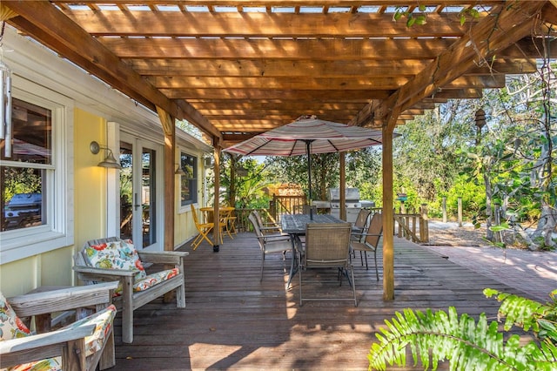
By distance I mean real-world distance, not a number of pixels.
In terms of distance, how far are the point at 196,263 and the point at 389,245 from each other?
327cm

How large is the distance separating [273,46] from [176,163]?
426cm

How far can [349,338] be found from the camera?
2514 mm

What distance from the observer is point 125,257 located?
3.07 metres

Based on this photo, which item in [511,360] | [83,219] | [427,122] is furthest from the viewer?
[427,122]

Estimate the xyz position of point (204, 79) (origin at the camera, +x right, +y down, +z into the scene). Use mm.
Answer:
(-880, -1251, 3289)

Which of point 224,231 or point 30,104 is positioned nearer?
point 30,104

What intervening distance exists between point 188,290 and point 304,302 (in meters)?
1.53

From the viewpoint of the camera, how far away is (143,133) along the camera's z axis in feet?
15.3

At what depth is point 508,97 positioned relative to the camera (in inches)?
331

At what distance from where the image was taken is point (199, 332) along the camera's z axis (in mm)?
2619

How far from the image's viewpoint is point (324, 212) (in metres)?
8.83

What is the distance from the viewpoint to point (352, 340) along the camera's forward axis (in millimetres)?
2486

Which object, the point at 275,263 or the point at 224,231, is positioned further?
the point at 224,231

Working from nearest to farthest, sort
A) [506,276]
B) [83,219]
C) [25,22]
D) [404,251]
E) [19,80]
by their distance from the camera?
[25,22] → [19,80] → [83,219] → [506,276] → [404,251]

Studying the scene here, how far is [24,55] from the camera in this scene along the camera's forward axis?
2.13 metres

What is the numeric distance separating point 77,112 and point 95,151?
0.48m

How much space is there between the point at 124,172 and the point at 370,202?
23.4 feet

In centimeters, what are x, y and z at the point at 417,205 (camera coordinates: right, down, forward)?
(627, 92, 1256)

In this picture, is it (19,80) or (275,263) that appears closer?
(19,80)

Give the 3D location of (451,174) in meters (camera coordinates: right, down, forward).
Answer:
(7.91, -0.50, 12.73)

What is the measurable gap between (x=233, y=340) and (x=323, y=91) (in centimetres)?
309

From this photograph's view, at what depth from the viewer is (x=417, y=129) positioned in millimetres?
13328
